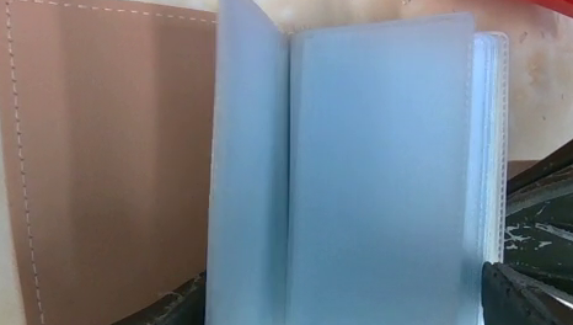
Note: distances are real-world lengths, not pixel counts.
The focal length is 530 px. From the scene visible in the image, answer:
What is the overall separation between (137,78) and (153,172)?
0.082ft

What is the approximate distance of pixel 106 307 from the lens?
142 mm

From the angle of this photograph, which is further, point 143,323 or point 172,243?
point 172,243

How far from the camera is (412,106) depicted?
139 mm

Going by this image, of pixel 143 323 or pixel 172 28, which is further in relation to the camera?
pixel 172 28

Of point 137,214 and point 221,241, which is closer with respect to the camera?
point 221,241

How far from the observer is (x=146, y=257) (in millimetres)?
147

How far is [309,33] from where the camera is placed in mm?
152

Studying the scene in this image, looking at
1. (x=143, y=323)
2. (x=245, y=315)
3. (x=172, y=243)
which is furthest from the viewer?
(x=172, y=243)

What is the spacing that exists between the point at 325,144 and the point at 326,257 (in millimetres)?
31

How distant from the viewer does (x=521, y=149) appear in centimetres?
21.9

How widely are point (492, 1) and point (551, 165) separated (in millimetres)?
79

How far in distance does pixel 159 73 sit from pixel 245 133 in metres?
0.037

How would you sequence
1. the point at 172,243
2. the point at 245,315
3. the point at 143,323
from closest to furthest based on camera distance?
the point at 143,323 → the point at 245,315 → the point at 172,243

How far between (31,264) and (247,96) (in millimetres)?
66

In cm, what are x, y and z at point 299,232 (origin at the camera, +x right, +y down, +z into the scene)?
(0.4, 2.0, 14.9)

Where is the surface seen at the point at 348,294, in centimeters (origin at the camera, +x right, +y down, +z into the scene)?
(1.7, 3.6, 14.3)

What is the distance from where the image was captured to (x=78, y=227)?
13.9 cm

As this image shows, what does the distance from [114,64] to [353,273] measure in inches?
3.24

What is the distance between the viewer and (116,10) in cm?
14.4

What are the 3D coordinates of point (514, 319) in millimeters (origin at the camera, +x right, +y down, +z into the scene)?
(50, 35, 110)

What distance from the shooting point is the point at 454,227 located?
0.441 feet

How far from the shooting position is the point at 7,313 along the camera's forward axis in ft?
0.433
